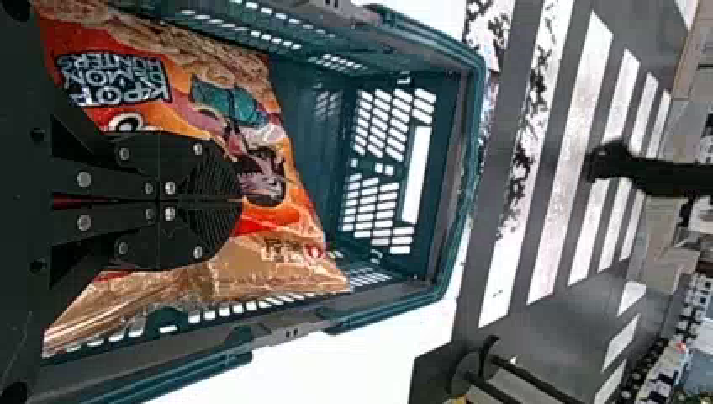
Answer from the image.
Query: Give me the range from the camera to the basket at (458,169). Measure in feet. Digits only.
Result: 1.0
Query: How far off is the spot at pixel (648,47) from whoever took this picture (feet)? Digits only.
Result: 11.8
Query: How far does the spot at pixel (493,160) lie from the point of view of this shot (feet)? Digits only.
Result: 6.9
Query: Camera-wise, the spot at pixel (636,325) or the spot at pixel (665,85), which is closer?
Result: spot at pixel (665,85)
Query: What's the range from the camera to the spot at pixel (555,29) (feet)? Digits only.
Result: 7.4
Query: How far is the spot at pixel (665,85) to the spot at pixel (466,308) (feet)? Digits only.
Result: 13.9
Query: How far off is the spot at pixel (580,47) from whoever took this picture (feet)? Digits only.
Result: 8.4
